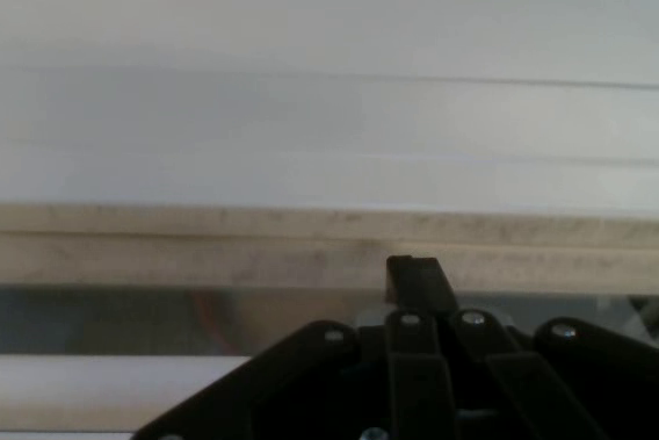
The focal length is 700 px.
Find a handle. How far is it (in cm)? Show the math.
Pixel: (44, 386)
Edge pixels: (80, 430), (81, 355)
Apparent span = √((81 − 80)² + (430 − 355)²) = 75 px
Actual span ≈ 2.1 cm
Depth = focal length × actual span ÷ apparent span = 700 × 2.1 ÷ 75 = 19.6 cm
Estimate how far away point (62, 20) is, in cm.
26.0
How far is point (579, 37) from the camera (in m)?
0.27
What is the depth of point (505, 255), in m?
0.24
